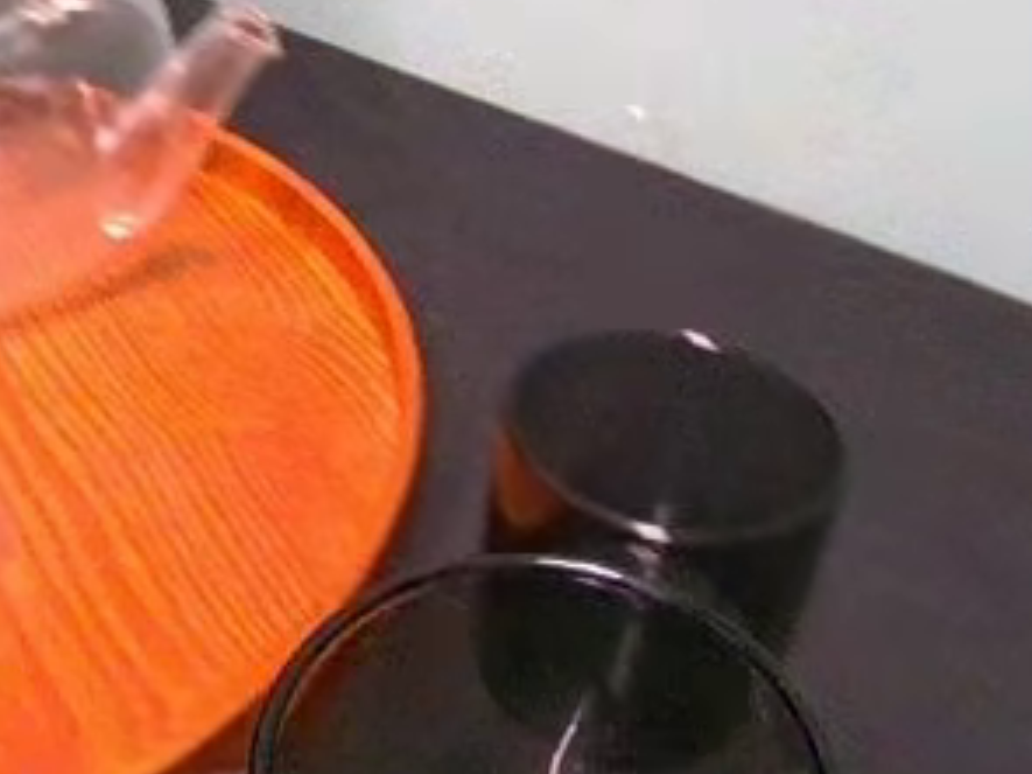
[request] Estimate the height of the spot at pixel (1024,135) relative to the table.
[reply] 46 mm
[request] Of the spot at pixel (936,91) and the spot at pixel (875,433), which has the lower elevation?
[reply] The spot at pixel (875,433)
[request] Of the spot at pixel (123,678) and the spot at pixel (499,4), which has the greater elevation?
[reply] The spot at pixel (499,4)
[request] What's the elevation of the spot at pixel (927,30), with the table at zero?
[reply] 68 mm
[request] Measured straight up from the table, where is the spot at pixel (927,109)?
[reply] 45 mm
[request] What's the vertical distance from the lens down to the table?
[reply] 204 mm
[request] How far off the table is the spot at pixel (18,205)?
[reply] 40 mm
